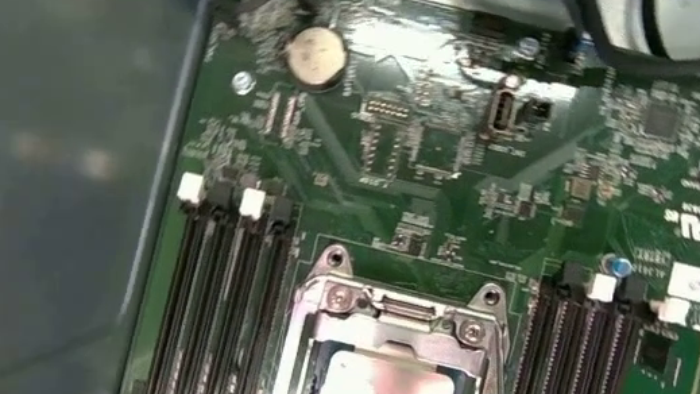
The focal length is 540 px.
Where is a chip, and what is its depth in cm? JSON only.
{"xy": [653, 355], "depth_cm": 17.0}
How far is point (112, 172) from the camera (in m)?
0.152
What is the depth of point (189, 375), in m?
0.185
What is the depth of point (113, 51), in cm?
13.8
